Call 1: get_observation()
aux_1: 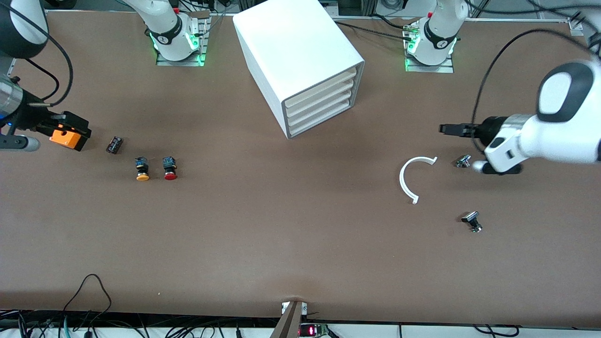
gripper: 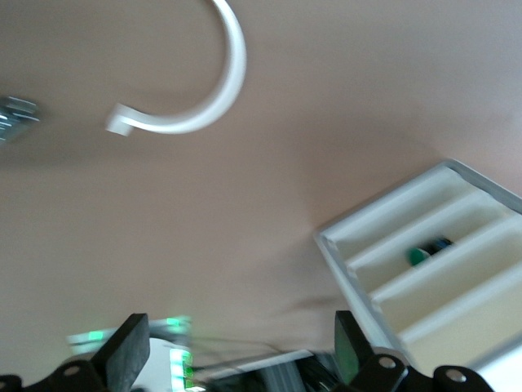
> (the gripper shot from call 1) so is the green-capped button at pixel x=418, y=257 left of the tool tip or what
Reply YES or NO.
NO
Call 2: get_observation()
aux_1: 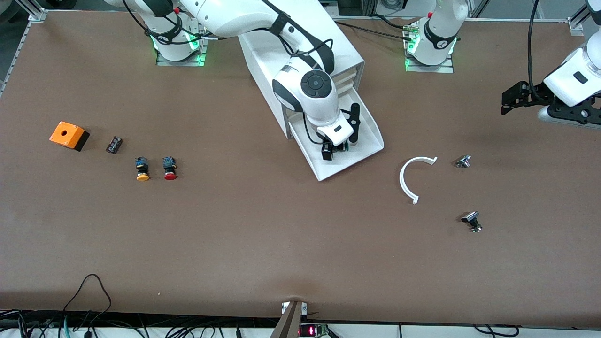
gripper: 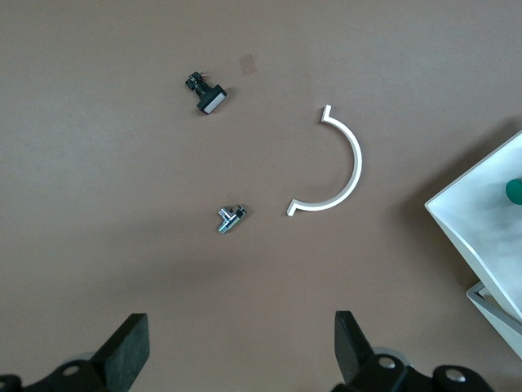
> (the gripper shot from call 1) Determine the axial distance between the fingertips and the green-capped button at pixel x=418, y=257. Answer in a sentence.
It's 13.9 inches.
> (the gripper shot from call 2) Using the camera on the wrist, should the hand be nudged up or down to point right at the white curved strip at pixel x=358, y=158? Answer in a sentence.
Shift up.
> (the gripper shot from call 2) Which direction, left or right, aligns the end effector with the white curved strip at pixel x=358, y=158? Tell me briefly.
Right, judging by the image.
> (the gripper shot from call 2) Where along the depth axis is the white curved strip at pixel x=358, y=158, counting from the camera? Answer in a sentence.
The camera is 20.8 inches from the white curved strip at pixel x=358, y=158.
